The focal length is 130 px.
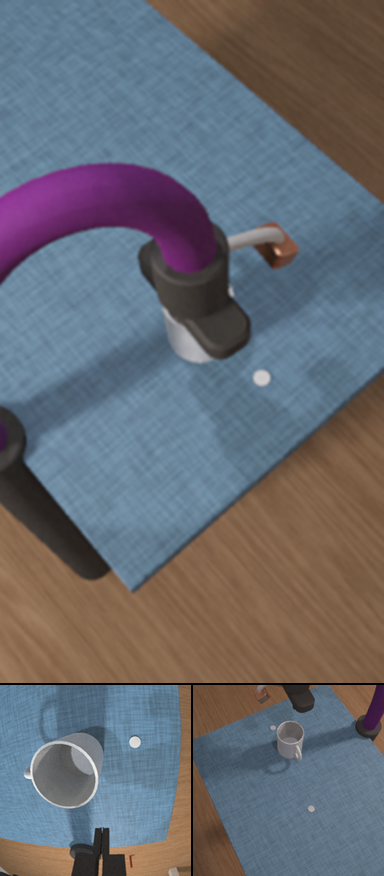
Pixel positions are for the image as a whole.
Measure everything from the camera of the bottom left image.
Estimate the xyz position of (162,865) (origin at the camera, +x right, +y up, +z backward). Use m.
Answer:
(1.178, -1.602, -1.783)

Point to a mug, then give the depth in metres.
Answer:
(67, 770), 0.240 metres

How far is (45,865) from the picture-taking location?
2.15 m

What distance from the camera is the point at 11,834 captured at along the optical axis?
1.269 ft

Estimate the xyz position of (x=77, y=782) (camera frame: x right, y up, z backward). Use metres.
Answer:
(-0.032, -0.003, -0.222)

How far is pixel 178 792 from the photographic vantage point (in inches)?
43.61

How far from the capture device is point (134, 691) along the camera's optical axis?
16.8 centimetres

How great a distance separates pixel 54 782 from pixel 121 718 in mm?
149

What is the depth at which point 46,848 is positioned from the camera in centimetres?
178.7

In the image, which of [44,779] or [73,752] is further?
[73,752]

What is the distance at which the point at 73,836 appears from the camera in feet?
1.09

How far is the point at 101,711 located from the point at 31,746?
151 millimetres

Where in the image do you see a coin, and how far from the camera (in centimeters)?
(134, 741), 20.4 centimeters

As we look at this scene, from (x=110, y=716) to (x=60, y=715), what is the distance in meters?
0.09

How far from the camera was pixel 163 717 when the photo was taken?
18.0 cm

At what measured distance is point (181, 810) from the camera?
47.14 inches

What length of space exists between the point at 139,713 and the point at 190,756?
1.09m
